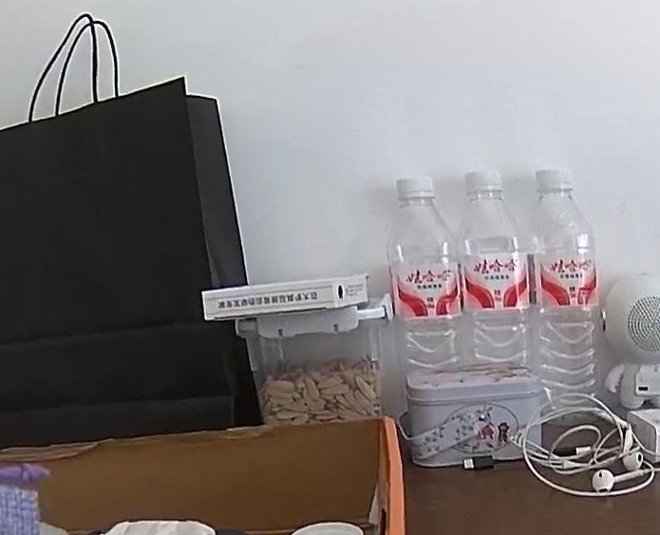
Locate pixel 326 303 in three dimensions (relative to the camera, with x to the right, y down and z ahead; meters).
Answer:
(-0.003, 0.024, 0.483)

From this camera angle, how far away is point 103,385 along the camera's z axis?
0.574m

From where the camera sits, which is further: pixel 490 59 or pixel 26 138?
pixel 490 59

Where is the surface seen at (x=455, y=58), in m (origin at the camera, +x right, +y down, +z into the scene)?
(0.120, -0.202, 0.645)

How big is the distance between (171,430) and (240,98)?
32.0 centimetres

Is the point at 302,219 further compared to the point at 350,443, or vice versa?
the point at 302,219

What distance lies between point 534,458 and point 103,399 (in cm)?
35.8

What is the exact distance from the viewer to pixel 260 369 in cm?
56.3

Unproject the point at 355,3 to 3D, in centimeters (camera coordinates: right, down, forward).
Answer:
(3.1, -25.8, 65.2)

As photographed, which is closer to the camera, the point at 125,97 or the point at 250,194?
the point at 125,97

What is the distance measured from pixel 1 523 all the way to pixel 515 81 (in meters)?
0.596

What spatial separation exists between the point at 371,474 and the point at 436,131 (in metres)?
0.356

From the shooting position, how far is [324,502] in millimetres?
409

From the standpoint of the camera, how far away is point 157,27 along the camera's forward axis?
0.671 metres

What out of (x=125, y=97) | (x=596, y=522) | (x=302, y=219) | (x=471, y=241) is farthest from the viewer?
(x=302, y=219)

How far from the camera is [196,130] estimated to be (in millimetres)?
561

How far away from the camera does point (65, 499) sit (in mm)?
419

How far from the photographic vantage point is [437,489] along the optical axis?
47.3cm

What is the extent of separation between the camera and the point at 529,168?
64.1cm

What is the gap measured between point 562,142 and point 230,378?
375mm

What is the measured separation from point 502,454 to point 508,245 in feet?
0.607

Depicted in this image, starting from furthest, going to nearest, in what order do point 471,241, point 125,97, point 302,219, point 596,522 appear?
point 302,219
point 471,241
point 125,97
point 596,522

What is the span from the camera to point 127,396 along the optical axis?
1.873 ft
